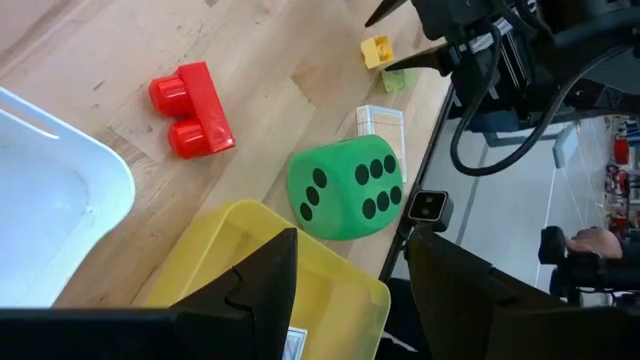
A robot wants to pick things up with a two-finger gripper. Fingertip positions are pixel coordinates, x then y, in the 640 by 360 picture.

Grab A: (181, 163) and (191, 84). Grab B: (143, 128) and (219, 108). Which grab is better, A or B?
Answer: B

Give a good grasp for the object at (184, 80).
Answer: [[126, 131], [230, 99]]

